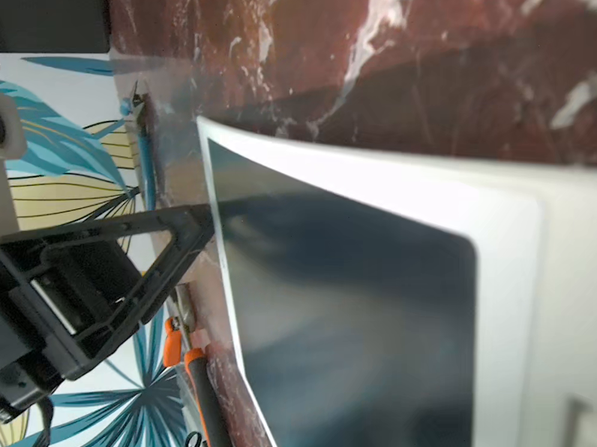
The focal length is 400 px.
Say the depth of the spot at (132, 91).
Estimated at 0.47m.
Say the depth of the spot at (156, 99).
Estimated at 0.37m.
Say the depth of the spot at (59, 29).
Estimated at 0.49m.
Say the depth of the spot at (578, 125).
Estimated at 0.06m.
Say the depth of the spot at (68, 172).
Estimated at 0.65m.
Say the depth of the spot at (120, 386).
Estimated at 0.70m.
